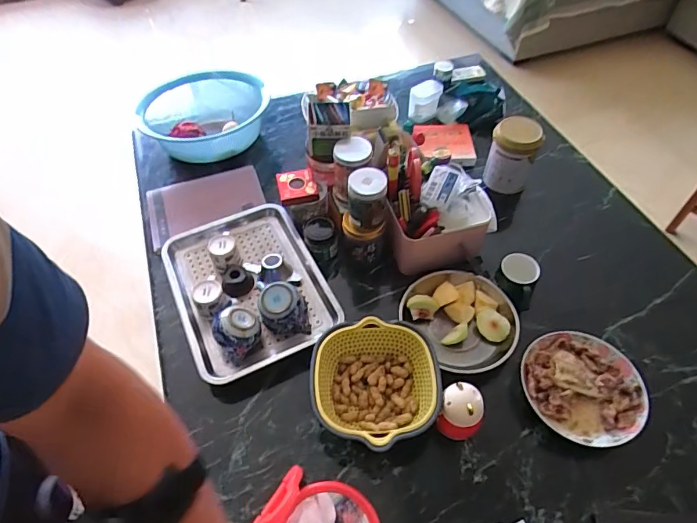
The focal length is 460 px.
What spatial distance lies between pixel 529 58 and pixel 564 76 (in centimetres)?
18.5

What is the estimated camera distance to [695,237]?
1.60 m

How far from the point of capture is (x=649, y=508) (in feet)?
2.20

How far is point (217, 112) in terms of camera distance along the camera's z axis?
49.82 inches

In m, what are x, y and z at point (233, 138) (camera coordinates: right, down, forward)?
(-0.266, -0.285, 1.071)

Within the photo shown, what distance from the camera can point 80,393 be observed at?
0.31m

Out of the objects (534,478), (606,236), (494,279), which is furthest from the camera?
(606,236)

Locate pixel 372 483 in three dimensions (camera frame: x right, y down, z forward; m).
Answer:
(0.036, 0.338, 0.706)

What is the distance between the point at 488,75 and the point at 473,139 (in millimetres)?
255

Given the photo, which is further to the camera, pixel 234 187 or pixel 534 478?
pixel 234 187

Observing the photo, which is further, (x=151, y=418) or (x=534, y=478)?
(x=534, y=478)

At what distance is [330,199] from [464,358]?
0.41 m

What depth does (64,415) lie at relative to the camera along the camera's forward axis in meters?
0.31

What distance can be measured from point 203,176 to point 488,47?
5.957ft

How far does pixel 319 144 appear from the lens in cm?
91.7

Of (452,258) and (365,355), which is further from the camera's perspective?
(452,258)

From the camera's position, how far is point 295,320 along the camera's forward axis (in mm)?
811

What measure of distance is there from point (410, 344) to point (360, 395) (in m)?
0.12

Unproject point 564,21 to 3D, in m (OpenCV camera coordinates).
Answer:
(0.941, -1.047, 2.023)

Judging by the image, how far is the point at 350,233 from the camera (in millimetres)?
900

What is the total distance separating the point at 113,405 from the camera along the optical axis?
0.32 meters

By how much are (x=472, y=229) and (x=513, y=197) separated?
0.28 m

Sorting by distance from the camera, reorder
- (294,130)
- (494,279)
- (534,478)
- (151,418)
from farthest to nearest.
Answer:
(294,130)
(494,279)
(534,478)
(151,418)
